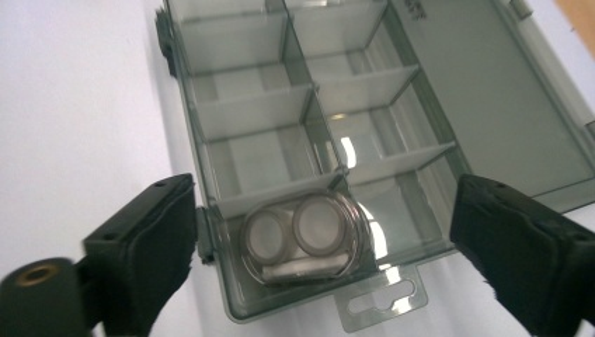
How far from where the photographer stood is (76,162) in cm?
17.1

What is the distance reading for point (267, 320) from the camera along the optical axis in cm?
15.7

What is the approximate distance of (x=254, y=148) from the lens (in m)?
0.19

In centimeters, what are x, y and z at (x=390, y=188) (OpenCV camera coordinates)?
(5.8, 1.3, 18.9)

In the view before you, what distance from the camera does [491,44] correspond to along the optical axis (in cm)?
23.4

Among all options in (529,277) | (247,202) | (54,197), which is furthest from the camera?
(54,197)

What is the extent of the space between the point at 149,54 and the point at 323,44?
115 millimetres

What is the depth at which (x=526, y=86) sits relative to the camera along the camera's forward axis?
0.23m

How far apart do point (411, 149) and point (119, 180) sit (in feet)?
0.58

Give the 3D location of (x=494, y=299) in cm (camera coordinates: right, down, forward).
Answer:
(11.5, 7.7, 17.7)

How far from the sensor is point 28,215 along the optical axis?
159mm

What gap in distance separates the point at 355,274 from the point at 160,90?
15.9 centimetres

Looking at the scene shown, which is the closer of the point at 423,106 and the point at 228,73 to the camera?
the point at 423,106

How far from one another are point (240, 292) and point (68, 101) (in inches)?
5.99

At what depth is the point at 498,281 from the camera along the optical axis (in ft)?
0.24

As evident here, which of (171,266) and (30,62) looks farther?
(30,62)

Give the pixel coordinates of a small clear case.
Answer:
[305,235]

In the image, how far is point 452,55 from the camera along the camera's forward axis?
22.0 cm
